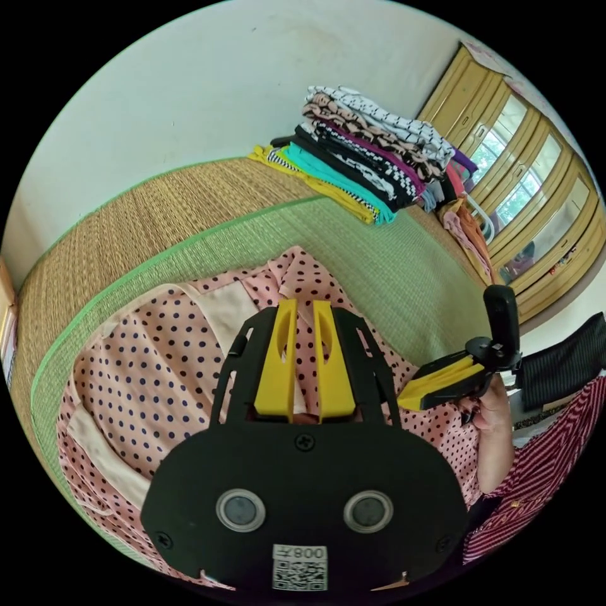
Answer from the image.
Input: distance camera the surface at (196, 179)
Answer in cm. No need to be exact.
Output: The camera is 30 centimeters from the surface at (196, 179).
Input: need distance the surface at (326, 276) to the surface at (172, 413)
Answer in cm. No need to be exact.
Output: About 26 centimeters apart.
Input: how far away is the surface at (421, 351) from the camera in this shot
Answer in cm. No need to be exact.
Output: Somewhere near 29 centimeters.
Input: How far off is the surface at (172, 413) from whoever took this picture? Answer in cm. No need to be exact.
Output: About 14 centimeters.
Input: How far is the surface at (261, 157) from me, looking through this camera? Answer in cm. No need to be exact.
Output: Somewhere near 41 centimeters.
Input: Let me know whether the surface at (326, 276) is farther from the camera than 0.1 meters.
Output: Yes
